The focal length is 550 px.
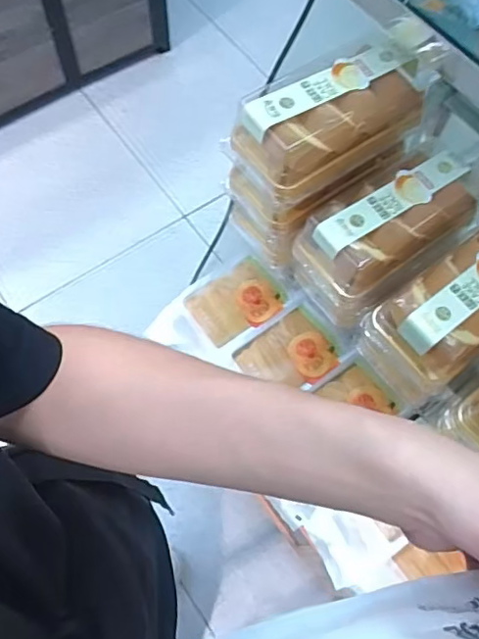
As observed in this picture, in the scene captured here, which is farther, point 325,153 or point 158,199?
point 158,199

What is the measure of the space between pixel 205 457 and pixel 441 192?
43.9cm

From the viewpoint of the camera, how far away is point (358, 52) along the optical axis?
23.12 inches

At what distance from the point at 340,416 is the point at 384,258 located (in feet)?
1.15

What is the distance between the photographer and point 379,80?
0.56 metres

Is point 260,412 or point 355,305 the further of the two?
point 355,305

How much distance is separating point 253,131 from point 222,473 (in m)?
0.36

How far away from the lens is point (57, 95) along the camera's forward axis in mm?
1958

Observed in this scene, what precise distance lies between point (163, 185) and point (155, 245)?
0.841ft

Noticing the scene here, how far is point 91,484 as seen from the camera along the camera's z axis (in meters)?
0.48

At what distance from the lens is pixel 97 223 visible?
5.821 feet

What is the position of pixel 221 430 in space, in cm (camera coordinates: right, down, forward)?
(-0.9, 5.6, 27.9)

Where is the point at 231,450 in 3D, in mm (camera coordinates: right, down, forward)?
(-4, 66, 281)

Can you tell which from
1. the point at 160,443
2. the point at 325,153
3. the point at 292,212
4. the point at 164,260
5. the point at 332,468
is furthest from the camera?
the point at 164,260

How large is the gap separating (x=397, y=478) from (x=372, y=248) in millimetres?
366

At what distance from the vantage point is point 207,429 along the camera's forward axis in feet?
0.92

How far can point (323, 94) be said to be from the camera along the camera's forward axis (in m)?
0.54

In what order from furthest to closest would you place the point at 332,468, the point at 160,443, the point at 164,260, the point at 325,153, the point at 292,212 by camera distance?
the point at 164,260
the point at 292,212
the point at 325,153
the point at 160,443
the point at 332,468

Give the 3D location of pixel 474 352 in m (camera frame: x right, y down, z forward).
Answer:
(0.230, 0.032, 0.543)

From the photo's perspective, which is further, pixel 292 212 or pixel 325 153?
pixel 292 212

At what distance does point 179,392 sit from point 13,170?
5.642 ft

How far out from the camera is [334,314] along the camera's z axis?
657mm

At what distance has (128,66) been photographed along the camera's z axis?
2167 mm
